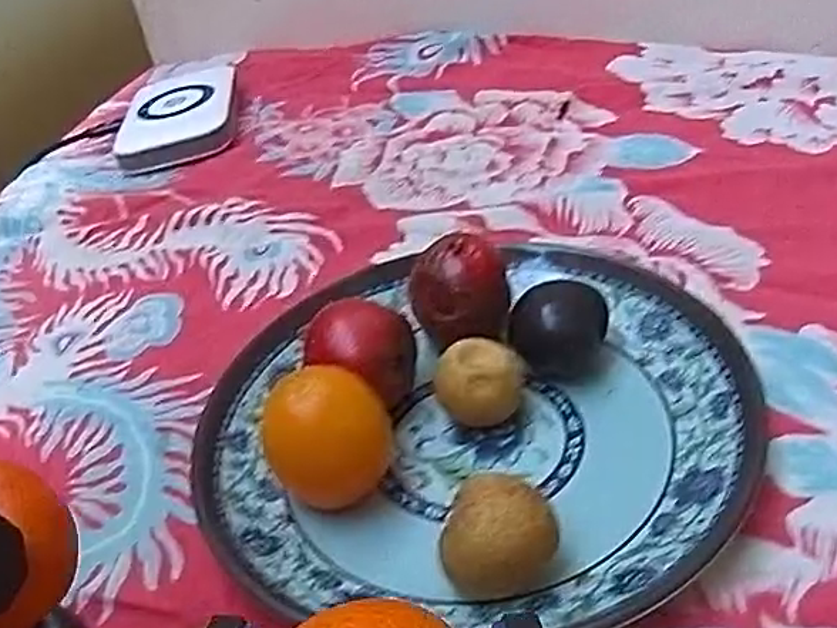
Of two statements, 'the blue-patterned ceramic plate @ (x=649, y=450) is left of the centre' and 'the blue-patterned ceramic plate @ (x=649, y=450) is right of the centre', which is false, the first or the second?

the first

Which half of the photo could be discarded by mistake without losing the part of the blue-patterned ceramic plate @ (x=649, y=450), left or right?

left

